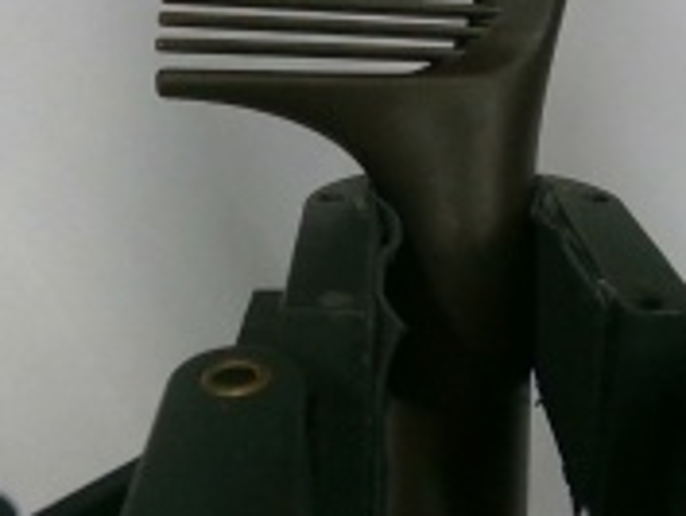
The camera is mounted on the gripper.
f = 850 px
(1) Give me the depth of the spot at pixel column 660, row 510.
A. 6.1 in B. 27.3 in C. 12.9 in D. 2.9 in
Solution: D.
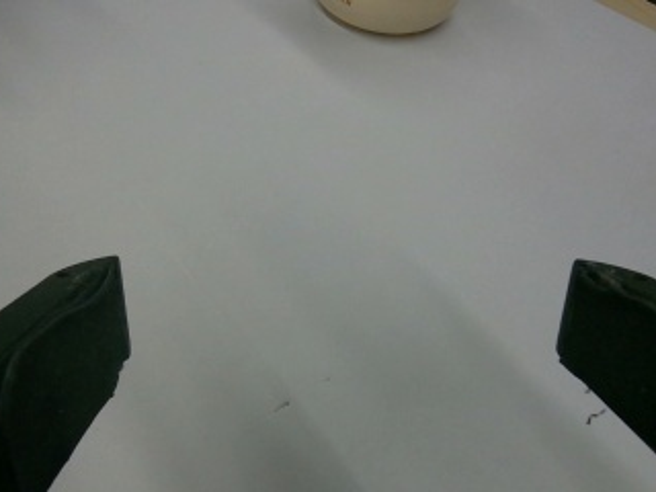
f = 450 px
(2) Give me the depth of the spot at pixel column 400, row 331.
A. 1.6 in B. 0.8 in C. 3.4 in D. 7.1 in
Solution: D.
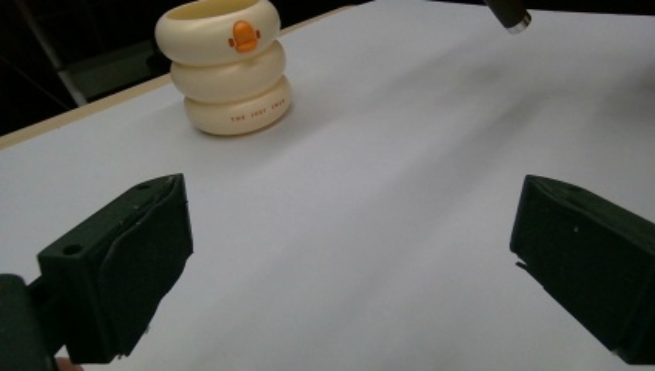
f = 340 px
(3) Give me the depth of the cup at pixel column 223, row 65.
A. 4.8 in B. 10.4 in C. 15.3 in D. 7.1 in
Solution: B.
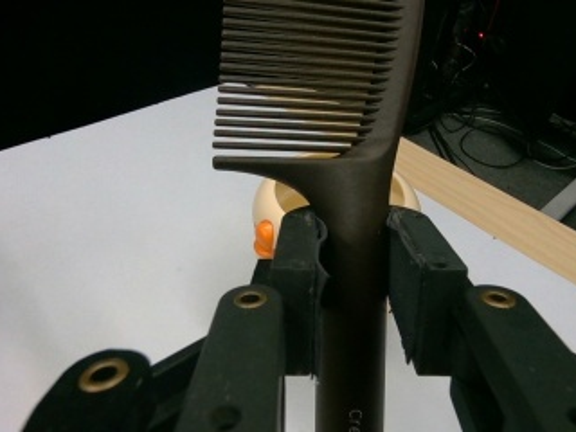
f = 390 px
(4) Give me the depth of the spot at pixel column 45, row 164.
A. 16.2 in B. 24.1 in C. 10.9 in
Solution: A.
